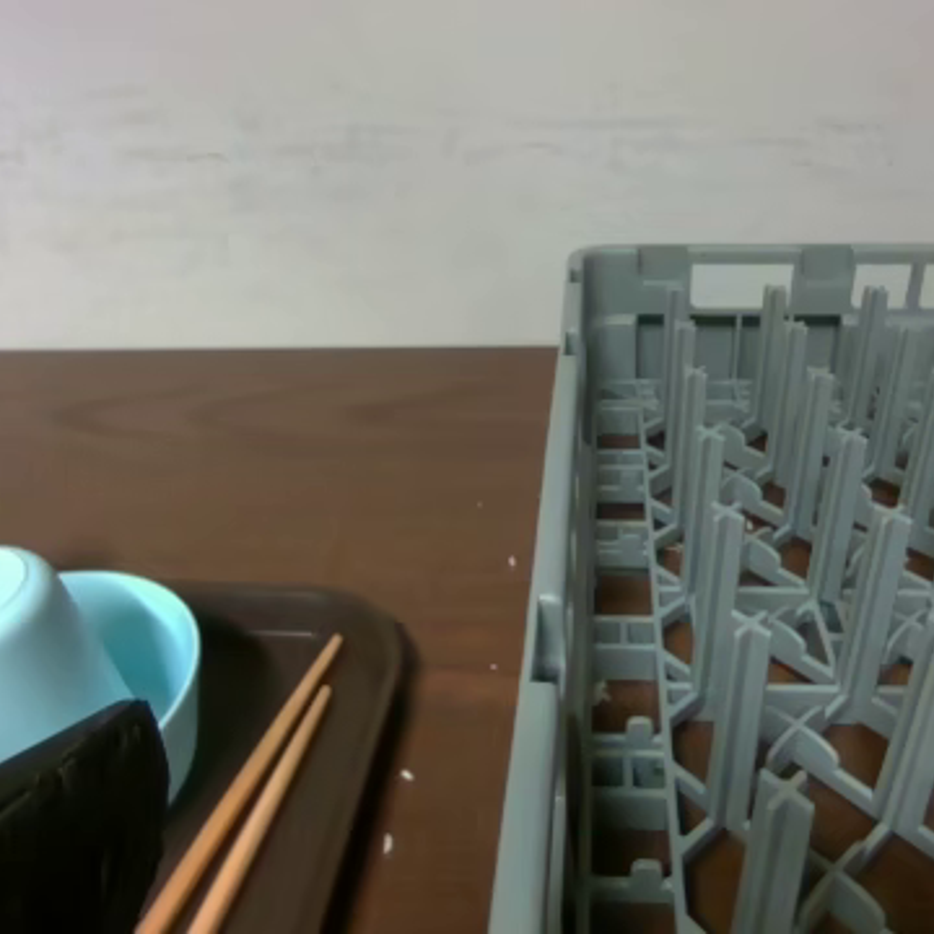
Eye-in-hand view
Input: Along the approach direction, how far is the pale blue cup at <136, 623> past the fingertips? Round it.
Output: 18 cm.
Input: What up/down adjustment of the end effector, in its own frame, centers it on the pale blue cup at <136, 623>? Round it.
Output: Down by 11 cm.
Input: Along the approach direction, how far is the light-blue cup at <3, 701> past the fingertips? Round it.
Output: 11 cm.
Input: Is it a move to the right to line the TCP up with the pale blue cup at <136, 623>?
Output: No.
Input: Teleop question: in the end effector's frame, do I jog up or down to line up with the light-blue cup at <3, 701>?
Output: Down.
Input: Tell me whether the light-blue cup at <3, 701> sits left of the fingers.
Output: Yes.
